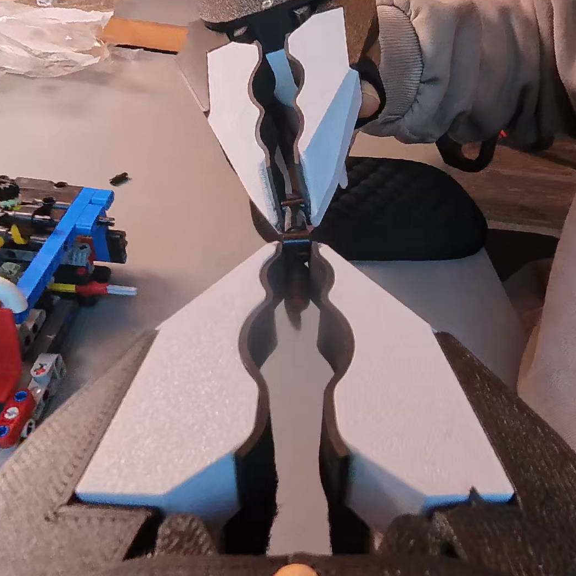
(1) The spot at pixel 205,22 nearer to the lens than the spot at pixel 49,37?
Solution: Yes.
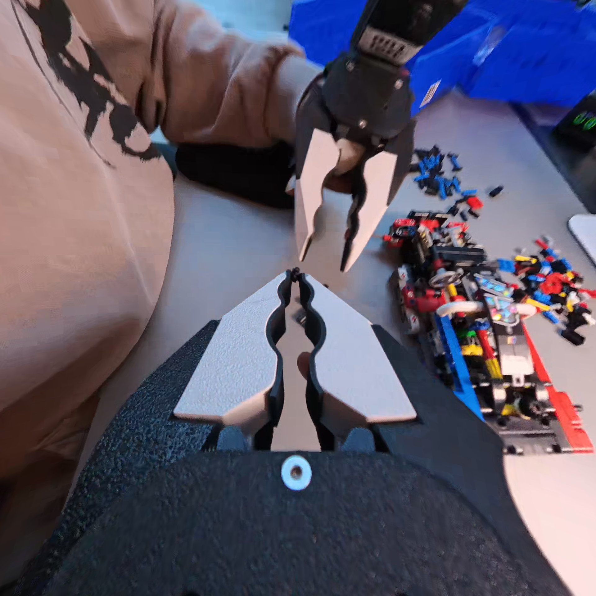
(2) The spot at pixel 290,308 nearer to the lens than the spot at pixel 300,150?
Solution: No.
